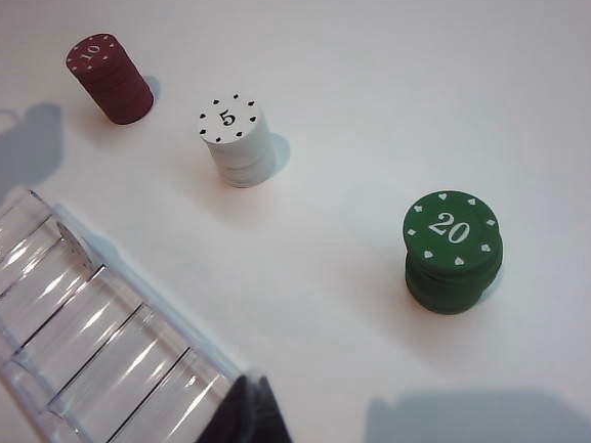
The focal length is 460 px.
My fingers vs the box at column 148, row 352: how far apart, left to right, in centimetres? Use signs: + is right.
-7.4
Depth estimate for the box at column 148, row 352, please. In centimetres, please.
25.5
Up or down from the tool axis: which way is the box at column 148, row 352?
down
